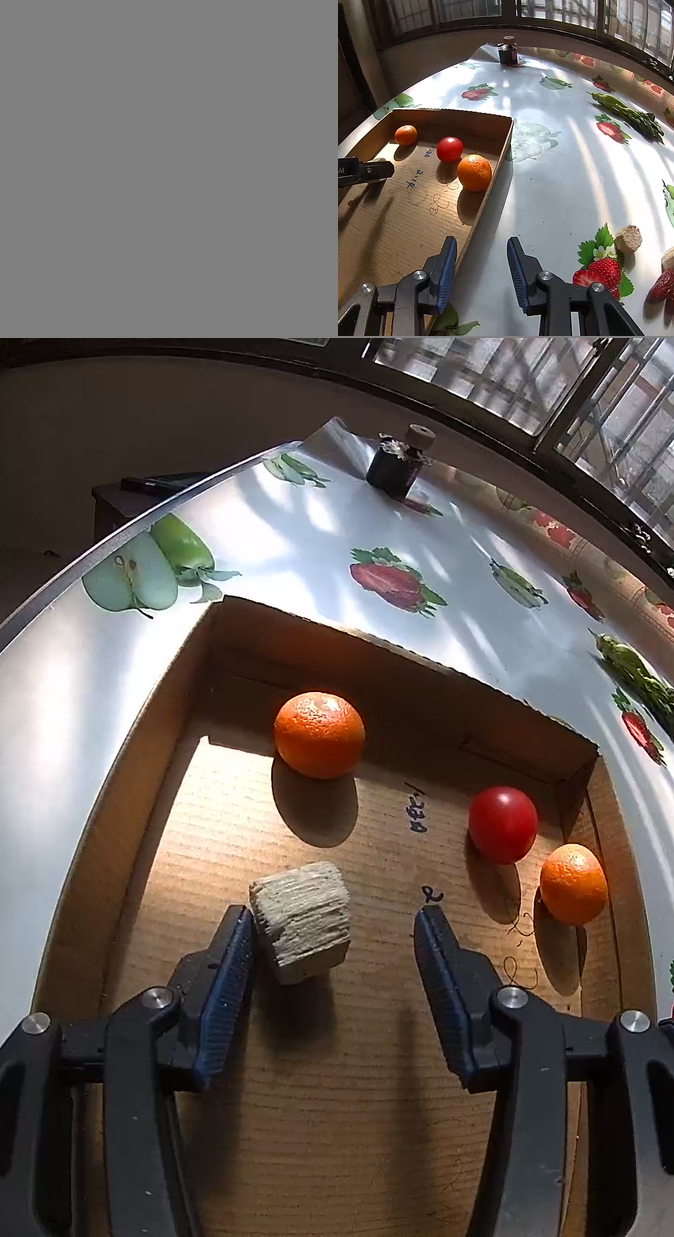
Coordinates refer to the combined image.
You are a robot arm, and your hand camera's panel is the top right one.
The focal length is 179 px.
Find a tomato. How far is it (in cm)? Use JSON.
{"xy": [450, 149], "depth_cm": 19.1}
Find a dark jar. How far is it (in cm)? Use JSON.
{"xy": [508, 53], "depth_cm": 40.3}
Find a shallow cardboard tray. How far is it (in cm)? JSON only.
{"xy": [390, 220], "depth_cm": 17.0}
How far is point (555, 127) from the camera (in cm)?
23.7
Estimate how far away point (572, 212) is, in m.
0.161
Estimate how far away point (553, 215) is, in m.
0.162
